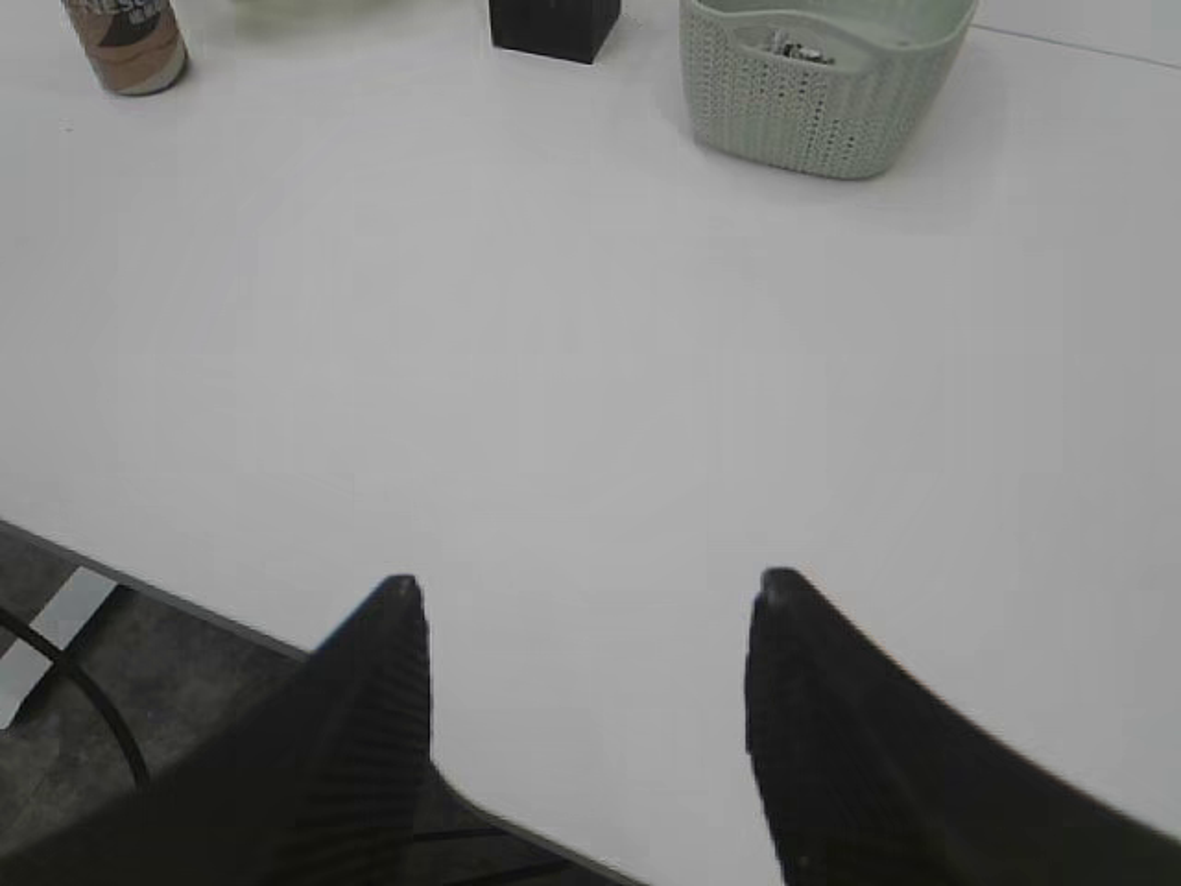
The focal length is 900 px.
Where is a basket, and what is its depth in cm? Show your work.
Location: (812, 104)
Edge pixels: (683, 90), (940, 90)
Size in pixels = 940 - 683 = 257 px
Real size ≈ 13.8 cm
Distance = focal length · real size / size in pixels = 900 · 13.8 / 257 = 48.3 cm
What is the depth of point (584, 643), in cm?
35.6
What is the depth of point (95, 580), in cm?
117.5
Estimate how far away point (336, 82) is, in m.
0.591
